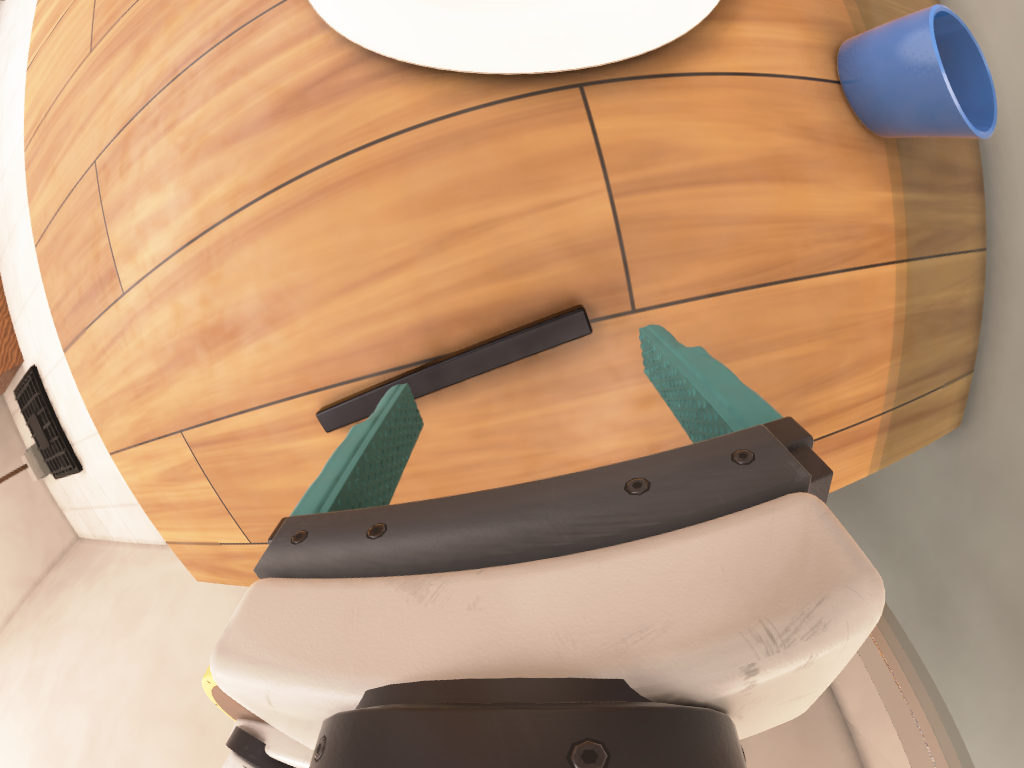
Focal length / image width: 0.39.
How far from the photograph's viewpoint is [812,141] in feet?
0.54

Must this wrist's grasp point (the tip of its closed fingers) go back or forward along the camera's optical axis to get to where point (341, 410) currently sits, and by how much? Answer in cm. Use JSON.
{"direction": "forward", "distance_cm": 4.8}

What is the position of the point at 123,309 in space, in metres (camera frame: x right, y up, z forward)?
(-0.327, 0.063, 0.218)

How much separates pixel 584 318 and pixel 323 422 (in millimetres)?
174

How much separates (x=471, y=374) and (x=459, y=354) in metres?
0.01

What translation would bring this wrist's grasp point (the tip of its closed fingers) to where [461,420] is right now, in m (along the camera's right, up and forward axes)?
(-0.038, -0.025, 0.060)

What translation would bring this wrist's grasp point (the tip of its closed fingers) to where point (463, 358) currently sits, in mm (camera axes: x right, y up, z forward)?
(-33, 11, 32)

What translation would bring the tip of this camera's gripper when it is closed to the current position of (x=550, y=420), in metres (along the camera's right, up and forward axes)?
(0.017, -0.025, 0.059)

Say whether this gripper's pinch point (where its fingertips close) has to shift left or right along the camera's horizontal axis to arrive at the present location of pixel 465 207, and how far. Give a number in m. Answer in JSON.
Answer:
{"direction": "left", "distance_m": 0.031}

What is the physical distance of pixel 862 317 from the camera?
0.677 feet

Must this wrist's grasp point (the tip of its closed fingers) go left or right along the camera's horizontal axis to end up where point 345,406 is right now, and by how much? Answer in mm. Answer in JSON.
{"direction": "left", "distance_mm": 110}

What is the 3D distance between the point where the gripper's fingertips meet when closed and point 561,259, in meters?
0.07

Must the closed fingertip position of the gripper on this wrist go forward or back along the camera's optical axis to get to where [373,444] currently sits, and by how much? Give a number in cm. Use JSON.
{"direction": "back", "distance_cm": 4.6}

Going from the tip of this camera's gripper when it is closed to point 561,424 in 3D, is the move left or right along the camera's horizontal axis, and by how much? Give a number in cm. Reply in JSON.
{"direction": "right", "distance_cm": 2.4}

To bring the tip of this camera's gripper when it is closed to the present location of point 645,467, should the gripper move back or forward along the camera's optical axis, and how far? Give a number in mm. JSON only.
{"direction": "back", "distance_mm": 116}

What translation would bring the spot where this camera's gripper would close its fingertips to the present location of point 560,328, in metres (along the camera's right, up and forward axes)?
(0.019, 0.027, 0.024)

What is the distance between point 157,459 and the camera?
278mm

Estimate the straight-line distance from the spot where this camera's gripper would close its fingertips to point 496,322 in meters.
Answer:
0.05

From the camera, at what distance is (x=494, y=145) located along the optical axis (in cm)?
18.1
